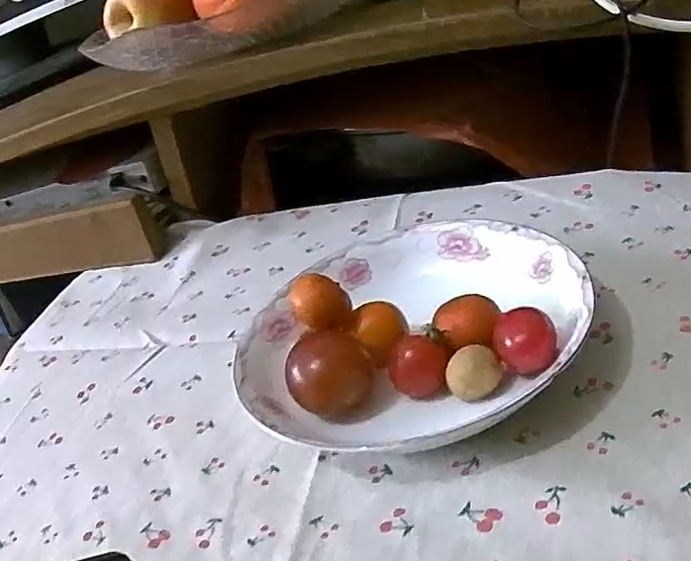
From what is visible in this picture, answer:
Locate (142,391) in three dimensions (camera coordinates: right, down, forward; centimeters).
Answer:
(-12.7, 6.4, 44.0)

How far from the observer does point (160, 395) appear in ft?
1.42

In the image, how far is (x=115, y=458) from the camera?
1.290ft

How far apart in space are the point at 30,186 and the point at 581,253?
0.52 meters

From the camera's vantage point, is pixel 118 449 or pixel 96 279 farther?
pixel 96 279

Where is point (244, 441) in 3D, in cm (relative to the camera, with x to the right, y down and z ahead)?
(-5.4, 8.2, 37.5)

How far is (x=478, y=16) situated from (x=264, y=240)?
228 mm

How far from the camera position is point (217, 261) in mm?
556

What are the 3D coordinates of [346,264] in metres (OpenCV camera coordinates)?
(0.001, -0.010, 0.440)

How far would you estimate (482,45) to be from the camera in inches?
20.23

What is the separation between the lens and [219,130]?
63.8 centimetres

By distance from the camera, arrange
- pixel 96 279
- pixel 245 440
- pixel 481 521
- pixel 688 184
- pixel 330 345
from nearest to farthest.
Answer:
1. pixel 481 521
2. pixel 330 345
3. pixel 245 440
4. pixel 688 184
5. pixel 96 279

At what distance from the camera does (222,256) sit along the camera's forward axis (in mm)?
561

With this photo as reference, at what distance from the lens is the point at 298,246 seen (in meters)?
0.54

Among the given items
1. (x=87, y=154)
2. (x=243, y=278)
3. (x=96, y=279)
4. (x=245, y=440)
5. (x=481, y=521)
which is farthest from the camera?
(x=87, y=154)

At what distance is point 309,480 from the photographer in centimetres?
33.7

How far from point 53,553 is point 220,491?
0.10 meters

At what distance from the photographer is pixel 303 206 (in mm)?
650

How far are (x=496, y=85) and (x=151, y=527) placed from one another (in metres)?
0.43

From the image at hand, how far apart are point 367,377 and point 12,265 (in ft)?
1.50

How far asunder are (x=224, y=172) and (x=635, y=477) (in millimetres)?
466

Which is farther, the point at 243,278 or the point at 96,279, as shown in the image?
the point at 96,279

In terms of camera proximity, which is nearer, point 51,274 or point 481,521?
point 481,521
